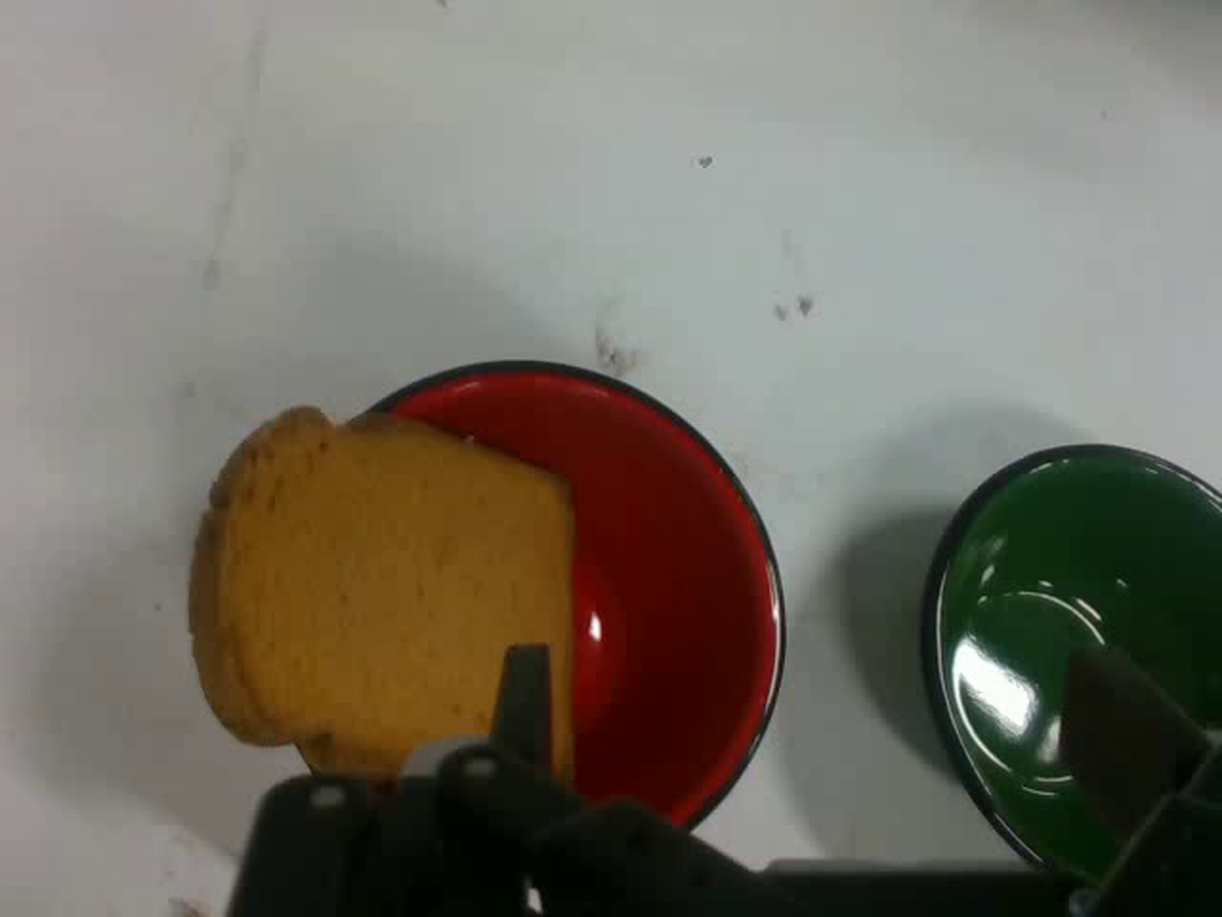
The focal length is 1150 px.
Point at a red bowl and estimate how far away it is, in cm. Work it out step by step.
Pixel: (669, 593)
Opposite edges: (511, 364), (737, 777)
Apparent span = √((737 − 511)² + (777 − 364)²) = 471 px
Actual span ≈ 13.8 cm
Depth = focal length × actual span ÷ apparent span = 1150 × 13.8 ÷ 471 = 33.7 cm
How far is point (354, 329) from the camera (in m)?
0.40
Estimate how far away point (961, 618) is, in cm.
41.4
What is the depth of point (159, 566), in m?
0.36
